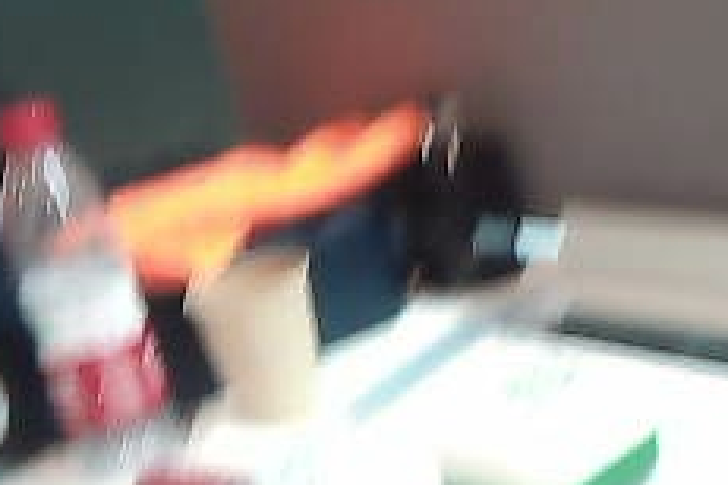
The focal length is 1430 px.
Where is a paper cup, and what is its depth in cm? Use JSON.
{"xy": [250, 313], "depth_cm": 84.2}
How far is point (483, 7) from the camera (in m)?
1.001
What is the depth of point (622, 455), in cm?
69.1
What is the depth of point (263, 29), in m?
1.193
